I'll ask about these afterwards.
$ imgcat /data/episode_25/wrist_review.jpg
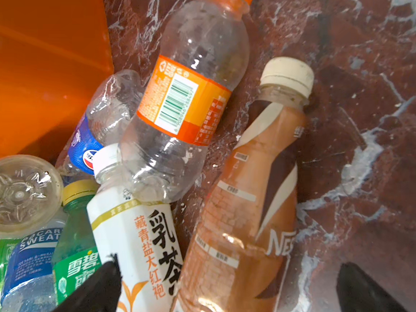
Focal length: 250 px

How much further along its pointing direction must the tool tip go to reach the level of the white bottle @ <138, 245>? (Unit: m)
0.055 m.
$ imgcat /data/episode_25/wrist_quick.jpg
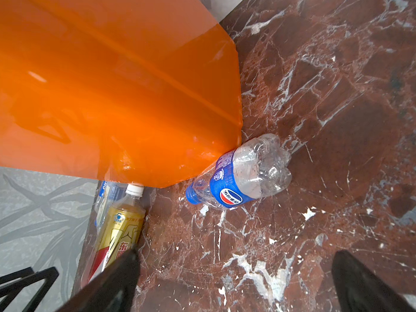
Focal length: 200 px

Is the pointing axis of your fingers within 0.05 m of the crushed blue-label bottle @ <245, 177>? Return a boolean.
True
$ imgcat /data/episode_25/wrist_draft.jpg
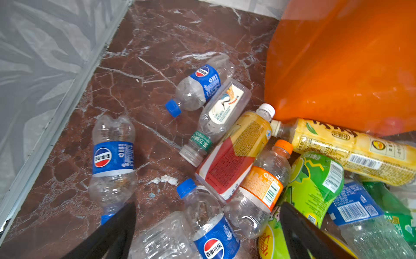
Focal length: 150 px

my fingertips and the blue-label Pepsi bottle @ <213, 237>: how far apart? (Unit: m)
0.132 m.
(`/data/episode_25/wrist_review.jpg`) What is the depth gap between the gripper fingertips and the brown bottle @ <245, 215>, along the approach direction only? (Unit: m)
0.033 m.
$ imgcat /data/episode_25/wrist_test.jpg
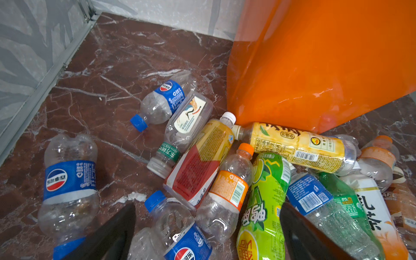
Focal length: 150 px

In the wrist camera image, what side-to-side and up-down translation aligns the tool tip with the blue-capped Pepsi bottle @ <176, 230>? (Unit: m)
0.041 m left, 0.118 m down.
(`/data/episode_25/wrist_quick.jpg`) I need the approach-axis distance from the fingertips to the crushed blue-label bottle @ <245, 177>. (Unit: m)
0.108 m.
